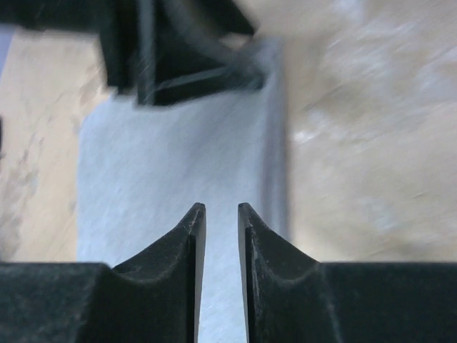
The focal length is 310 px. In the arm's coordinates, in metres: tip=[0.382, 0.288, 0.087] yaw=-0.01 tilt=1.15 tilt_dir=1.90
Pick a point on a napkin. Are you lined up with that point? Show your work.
Napkin: at (151, 164)
Going straight down, the gripper lands at: (286, 212)
Error right in the picture ~ -0.132 m
Error up in the picture ~ 0.047 m
Picture right, in the arm's axes = (cos(yaw), sin(yaw)) = (cos(-0.01), sin(-0.01)) = (1.000, -0.010)
Picture up, in the arm's axes = (-sin(yaw), cos(yaw)) = (0.010, 1.000)
Move = error right * picture right + error up * picture up = -0.132 * (1.000, -0.010) + 0.047 * (0.010, 1.000) = (-0.132, 0.048) m
Goal = tip + move = (0.382, 0.288) + (-0.132, 0.048) = (0.250, 0.336) m
Distance to move = sqrt((-0.132)**2 + 0.048**2) = 0.140 m
Lined up (within 0.02 m)? 0.140 >= 0.02, so no
